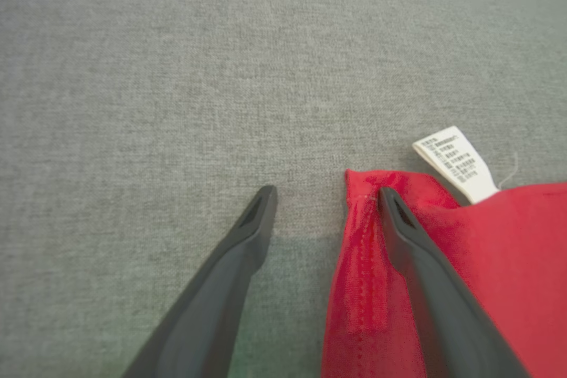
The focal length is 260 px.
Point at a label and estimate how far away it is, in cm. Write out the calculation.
Location: (447, 150)
Edge pixels: (432, 134), (484, 198)
Size in pixels = √((484 - 432)² + (198 - 134)²) = 82 px
True size ≈ 3.3 cm
Distance from the camera = focal length × true size / size in pixels = 260 × 3.3 / 82 = 10.5 cm
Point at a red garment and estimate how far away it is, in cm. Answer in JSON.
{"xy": [547, 247], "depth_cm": 10.3}
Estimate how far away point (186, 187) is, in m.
0.09
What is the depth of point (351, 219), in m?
0.09
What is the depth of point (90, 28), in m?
0.11
